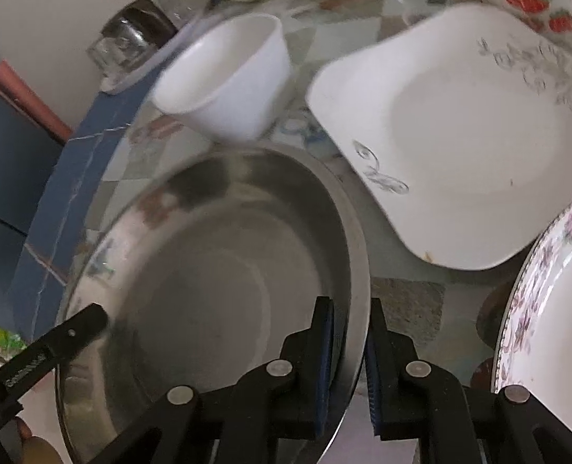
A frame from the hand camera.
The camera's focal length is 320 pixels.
The spot at pixel [370, 164] appears at a camera distance of 17 cm.
Ranking the square white plate at [473, 129] and the spot at pixel [506, 405] by depth, the farther comes out as the square white plate at [473, 129].
The spot at pixel [229, 379] appears at a camera distance of 16 cm.
The distance from the camera to the spot at pixel [178, 206] is 23 cm.
